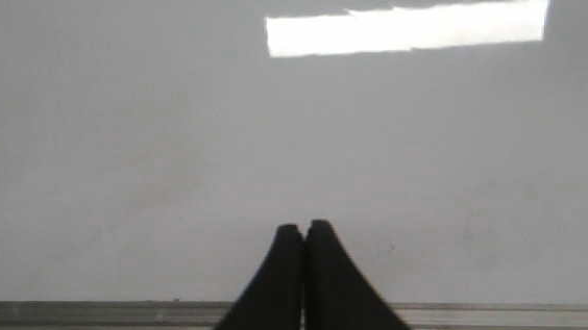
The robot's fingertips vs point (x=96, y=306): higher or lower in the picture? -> Higher
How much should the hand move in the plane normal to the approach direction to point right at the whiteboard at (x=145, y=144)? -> Left: 87mm, down: 37mm
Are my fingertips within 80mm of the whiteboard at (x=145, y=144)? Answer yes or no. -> No
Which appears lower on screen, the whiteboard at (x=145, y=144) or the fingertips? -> The fingertips
